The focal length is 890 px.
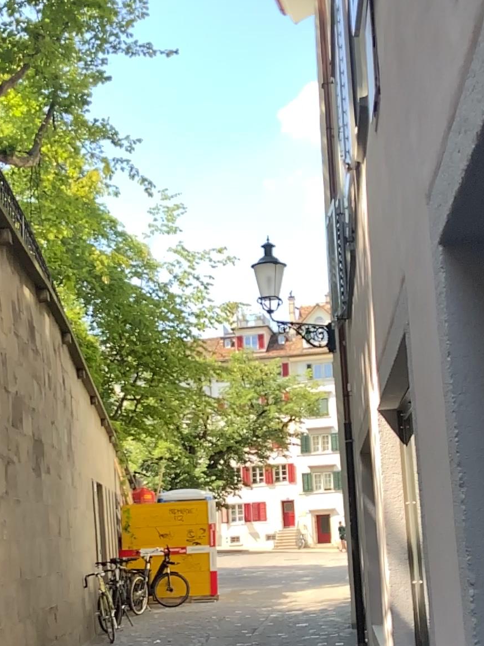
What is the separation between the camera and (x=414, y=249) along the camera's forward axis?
3.26 metres

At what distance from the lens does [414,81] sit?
2691 mm

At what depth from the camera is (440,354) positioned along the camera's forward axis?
2246mm

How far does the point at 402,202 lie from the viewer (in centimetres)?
340

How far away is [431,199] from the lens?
217 cm

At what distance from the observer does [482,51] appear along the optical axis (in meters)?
1.53

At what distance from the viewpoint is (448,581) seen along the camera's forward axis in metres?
2.24
